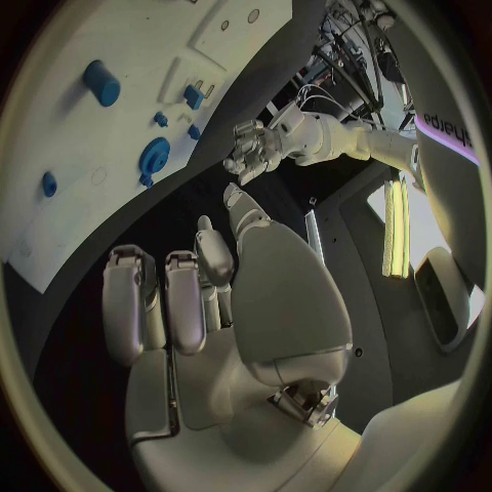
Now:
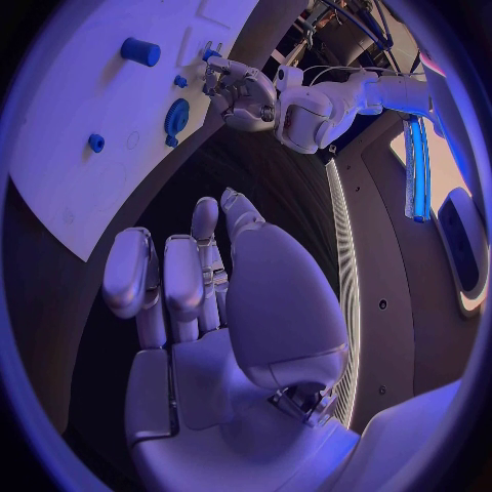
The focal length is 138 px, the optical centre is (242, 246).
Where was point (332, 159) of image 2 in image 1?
[312, 210]
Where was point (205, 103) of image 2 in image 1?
[189, 145]
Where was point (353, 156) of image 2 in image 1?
[331, 208]
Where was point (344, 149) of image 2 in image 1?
[324, 201]
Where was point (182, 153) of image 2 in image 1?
[160, 191]
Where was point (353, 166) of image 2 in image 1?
[331, 218]
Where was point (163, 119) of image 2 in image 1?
[137, 157]
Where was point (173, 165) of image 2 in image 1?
[149, 202]
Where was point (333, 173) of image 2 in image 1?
[312, 224]
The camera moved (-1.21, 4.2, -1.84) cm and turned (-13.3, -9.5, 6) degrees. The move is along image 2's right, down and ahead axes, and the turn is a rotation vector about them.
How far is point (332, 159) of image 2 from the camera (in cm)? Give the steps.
Same point in image 1: (312, 210)
Lens distortion: too large to triangulate
Estimated depth ≈ 245.3 cm
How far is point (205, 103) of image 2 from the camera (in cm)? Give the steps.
Same point in image 1: (189, 145)
Lens distortion: too large to triangulate
Estimated depth ≈ 26.8 cm
